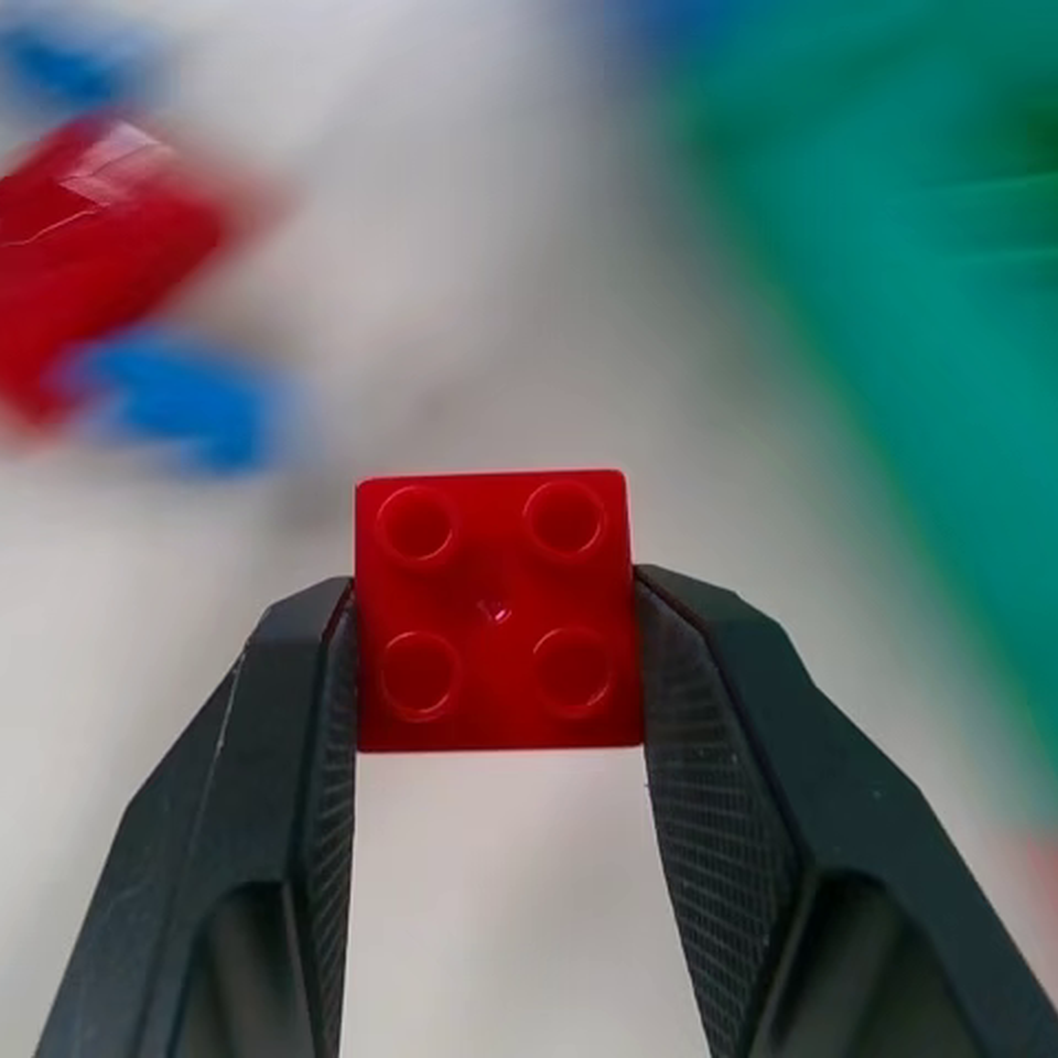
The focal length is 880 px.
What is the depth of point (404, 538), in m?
0.10
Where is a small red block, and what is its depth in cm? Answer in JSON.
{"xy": [494, 611], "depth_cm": 9.4}
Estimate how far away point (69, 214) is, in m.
0.15
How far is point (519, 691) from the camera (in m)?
0.09
